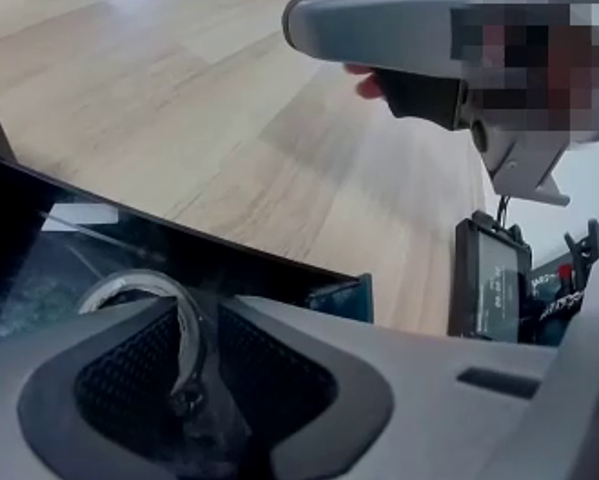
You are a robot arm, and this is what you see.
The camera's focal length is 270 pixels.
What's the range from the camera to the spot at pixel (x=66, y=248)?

0.104 m

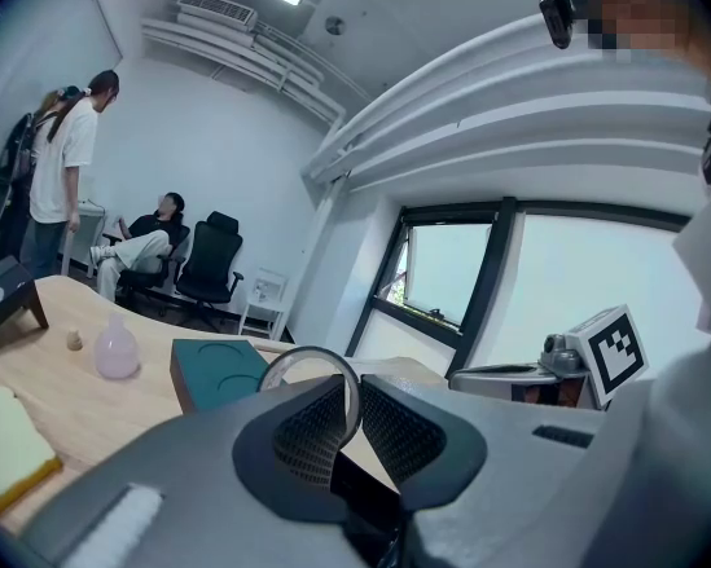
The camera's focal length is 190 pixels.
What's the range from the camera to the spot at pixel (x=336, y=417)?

0.088 m

